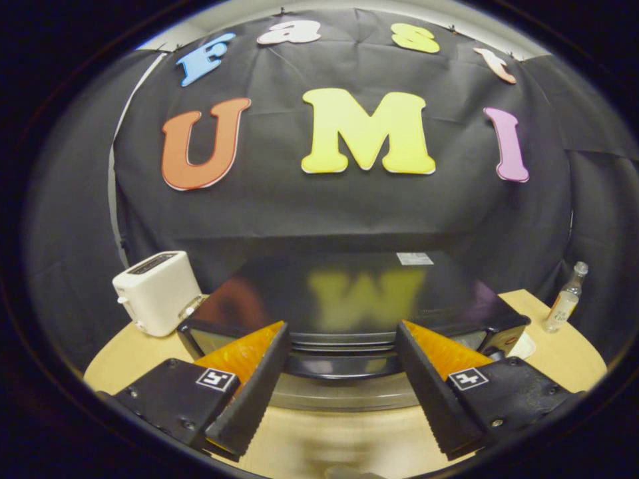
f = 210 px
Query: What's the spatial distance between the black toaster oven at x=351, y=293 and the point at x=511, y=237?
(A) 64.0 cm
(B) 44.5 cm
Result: A
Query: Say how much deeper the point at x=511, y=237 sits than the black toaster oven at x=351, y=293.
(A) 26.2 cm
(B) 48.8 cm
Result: A
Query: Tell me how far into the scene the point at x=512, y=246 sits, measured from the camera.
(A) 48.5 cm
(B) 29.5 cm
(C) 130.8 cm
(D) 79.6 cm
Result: A
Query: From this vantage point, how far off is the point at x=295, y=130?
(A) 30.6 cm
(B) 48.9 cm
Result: B
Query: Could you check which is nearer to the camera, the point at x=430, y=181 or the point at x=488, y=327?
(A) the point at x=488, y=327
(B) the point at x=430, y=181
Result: A
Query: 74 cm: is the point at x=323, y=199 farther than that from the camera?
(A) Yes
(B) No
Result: B
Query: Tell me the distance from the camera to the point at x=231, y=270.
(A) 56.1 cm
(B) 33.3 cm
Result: A
